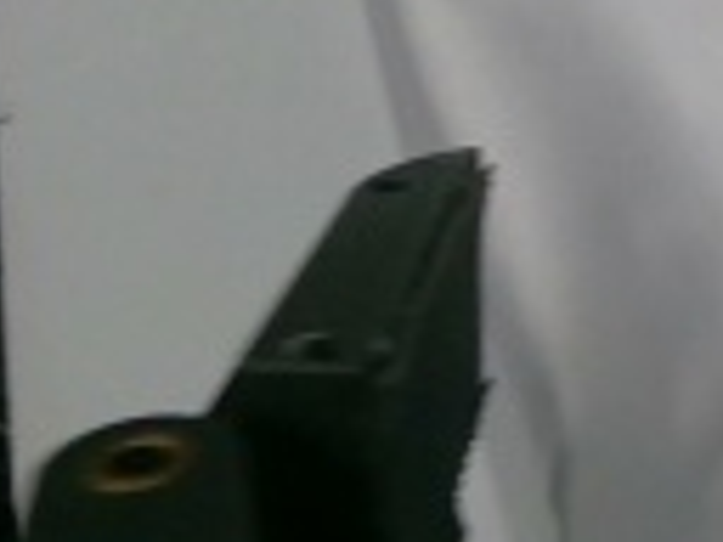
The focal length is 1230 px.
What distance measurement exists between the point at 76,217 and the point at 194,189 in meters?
0.017

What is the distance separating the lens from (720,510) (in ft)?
0.436

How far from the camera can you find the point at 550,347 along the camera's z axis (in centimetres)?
14.9

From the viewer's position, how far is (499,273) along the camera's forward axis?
15.6 centimetres

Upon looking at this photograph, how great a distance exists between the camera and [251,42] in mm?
187

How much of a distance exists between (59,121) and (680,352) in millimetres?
100

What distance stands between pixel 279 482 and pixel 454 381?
0.063 ft

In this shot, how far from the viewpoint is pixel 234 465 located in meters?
0.070

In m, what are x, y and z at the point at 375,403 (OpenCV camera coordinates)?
(0.001, 0.007, 0.072)

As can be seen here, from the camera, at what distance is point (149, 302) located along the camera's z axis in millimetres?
172

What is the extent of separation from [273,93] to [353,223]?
0.092 metres

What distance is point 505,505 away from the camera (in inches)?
5.61

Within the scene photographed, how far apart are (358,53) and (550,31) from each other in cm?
2.8

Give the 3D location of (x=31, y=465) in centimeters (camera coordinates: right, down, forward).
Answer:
(-3.9, 2.4, 16.7)

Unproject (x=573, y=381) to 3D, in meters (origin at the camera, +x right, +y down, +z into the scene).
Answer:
(0.025, 0.013, 0.146)

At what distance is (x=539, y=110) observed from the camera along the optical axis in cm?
16.4

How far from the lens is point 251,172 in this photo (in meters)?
0.176
